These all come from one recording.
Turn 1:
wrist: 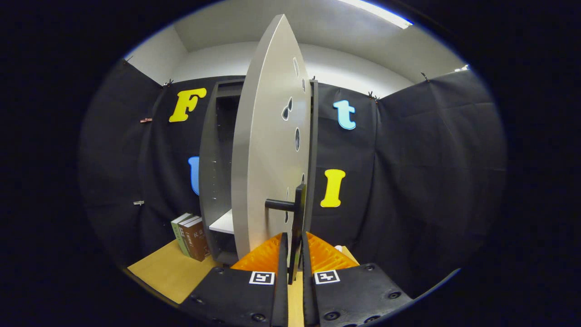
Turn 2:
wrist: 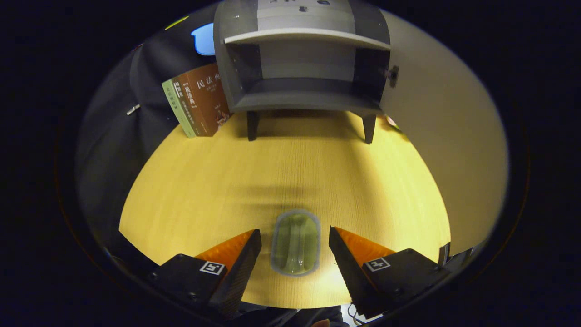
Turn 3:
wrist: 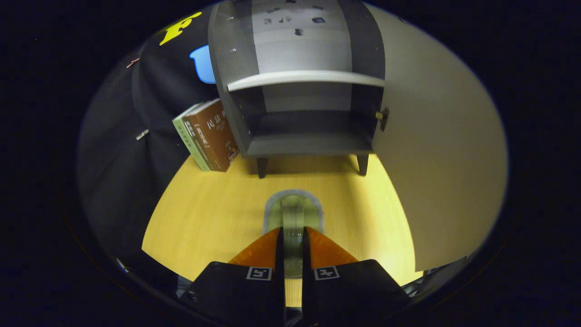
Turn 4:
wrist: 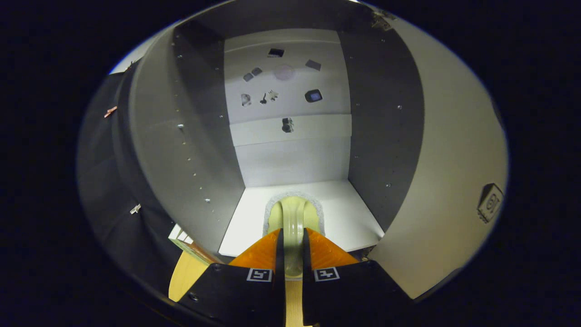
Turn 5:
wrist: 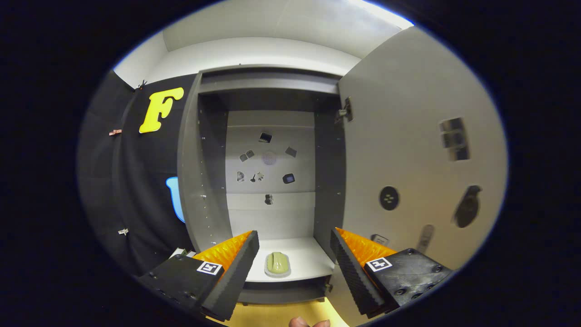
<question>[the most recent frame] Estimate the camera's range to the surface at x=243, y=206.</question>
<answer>51.2 cm</answer>
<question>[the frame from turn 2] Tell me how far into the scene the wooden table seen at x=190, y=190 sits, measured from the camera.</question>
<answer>28.7 cm</answer>
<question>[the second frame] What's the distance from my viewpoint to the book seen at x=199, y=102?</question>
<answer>31.4 cm</answer>
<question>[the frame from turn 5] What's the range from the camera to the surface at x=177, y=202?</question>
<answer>53.5 cm</answer>
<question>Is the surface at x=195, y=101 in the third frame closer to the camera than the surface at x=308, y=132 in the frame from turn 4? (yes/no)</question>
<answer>no</answer>
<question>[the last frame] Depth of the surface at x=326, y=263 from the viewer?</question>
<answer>35.7 cm</answer>
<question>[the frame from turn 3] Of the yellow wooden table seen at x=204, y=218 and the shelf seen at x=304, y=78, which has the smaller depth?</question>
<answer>the shelf</answer>
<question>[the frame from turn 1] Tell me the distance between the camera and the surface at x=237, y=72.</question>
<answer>84.4 cm</answer>
